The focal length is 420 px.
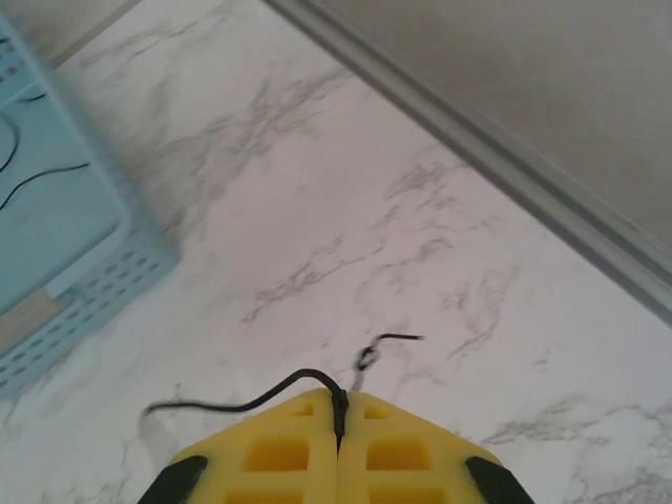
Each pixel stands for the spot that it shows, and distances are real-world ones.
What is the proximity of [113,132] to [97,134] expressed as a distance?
0.032 metres

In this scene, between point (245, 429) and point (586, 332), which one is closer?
point (245, 429)

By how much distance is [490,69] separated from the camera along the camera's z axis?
0.319m

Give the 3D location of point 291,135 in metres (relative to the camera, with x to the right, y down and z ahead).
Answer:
(-0.037, -0.099, 0.344)

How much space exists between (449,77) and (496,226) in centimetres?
14.7

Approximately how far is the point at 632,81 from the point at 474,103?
12.2 cm

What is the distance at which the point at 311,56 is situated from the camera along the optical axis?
1.201 ft

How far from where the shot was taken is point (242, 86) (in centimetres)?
36.8

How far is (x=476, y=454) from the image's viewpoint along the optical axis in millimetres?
66

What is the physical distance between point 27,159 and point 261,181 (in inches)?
8.98

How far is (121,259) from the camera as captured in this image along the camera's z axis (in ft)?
0.842

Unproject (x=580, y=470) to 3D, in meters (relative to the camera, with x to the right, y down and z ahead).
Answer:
(0.143, 0.126, 0.241)

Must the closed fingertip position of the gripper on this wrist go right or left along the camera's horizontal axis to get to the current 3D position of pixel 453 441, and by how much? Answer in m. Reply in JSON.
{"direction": "right", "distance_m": 0.019}

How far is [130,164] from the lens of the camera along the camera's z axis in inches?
14.25

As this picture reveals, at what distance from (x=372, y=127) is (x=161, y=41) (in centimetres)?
23.7

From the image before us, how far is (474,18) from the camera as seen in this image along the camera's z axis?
11.75 inches

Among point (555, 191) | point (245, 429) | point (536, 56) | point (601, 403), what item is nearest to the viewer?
point (245, 429)

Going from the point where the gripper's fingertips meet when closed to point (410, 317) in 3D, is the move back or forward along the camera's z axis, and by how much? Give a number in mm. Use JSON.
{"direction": "forward", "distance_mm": 190}

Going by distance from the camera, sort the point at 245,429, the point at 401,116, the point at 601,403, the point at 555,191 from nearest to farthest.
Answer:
the point at 245,429
the point at 601,403
the point at 555,191
the point at 401,116

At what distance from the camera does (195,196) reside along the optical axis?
341 mm

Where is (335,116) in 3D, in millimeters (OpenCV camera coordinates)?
(-1, -115, 343)

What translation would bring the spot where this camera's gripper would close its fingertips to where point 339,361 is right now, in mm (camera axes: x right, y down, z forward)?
(2, 37, 189)

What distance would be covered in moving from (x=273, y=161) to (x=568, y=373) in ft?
0.856

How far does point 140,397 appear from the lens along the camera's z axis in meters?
0.297

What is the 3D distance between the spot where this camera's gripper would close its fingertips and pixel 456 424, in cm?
19.5

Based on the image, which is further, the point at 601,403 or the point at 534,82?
the point at 534,82

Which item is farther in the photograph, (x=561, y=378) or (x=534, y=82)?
(x=534, y=82)
